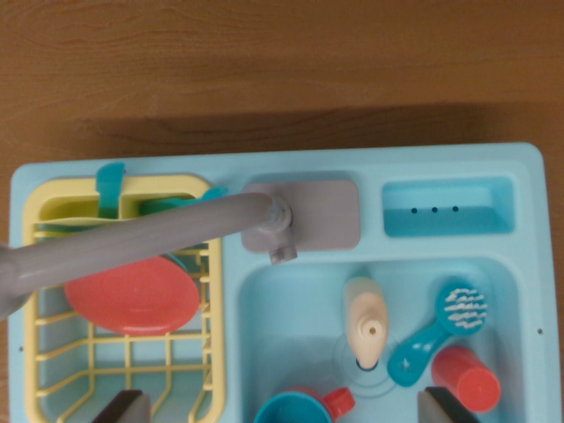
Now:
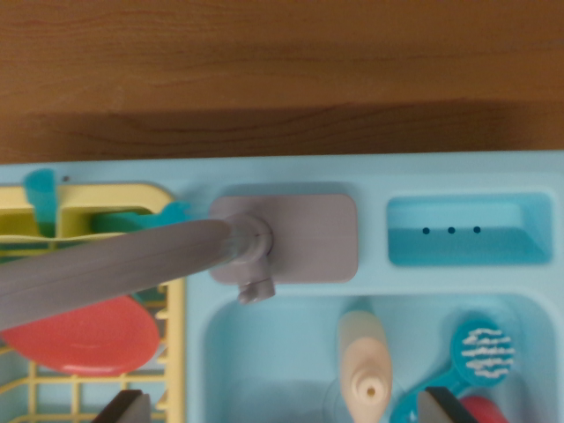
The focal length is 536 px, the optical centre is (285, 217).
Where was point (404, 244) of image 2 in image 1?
[396, 221]
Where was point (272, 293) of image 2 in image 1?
[295, 256]
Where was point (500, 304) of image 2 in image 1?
[476, 269]
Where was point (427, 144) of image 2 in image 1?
[415, 140]
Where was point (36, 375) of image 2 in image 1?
[94, 337]
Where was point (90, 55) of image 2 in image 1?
[128, 68]
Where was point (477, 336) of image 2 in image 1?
[456, 294]
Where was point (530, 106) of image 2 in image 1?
[500, 106]
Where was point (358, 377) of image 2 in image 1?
[362, 321]
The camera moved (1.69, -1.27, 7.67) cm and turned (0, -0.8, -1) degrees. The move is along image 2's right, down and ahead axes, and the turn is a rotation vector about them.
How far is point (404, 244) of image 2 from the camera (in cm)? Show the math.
In image 1: (396, 221)
Lens distortion: small
Corrected for the turn = (396, 221) rotated by (0, 0.8, 1) degrees = (404, 223)
Disparity in y = 223 - 244 = -21 px
Pixels from centre = 223 - 217 = 6 px
Depth = (focal length * move down - pixels from centre * move ahead) / disparity = (536 * (-1.27) - 6 * 7.67) / (-21) = (-680.72 - 46.02) / (-21) = -726.74 / (-21) = 34.6 cm
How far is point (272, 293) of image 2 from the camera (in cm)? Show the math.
In image 1: (295, 256)
Lens distortion: small
Corrected for the turn = (295, 256) rotated by (0, 0.8, 1) degrees = (302, 256)
Disparity in y = 256 - 293 = -37 px
Pixels from centre = 256 - 217 = 39 px
Depth = (focal length * move down - pixels from centre * move ahead) / disparity = (536 * (-1.27) - 39 * 7.67) / (-37) = (-680.72 - 299.13) / (-37) = -979.85 / (-37) = 26.5 cm
